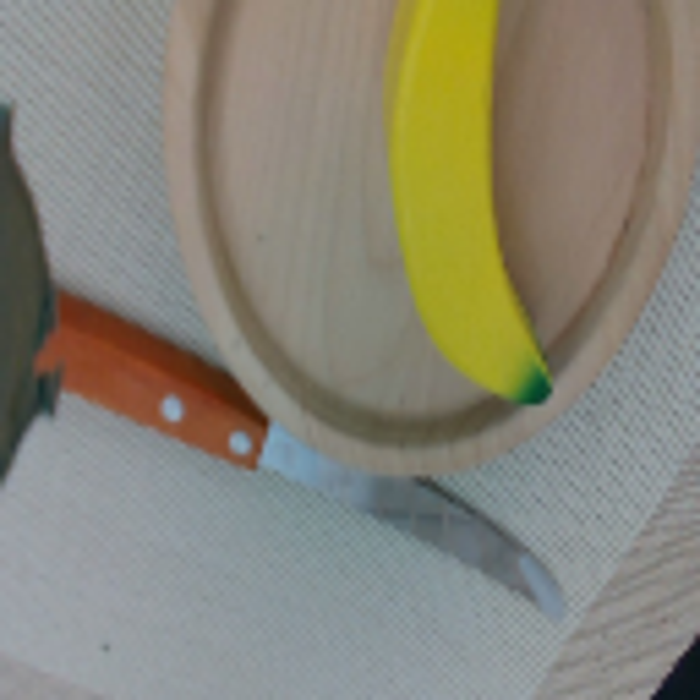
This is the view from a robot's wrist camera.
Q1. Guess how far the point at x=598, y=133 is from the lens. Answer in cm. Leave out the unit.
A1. 15.9

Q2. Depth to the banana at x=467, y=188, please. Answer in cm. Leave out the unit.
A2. 14.1

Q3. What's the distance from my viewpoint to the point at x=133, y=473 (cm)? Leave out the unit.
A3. 20.4

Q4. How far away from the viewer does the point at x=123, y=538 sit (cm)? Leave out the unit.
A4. 21.3

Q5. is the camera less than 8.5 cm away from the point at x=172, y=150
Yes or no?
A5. no

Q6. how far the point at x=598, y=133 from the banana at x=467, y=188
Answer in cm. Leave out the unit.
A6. 4.0

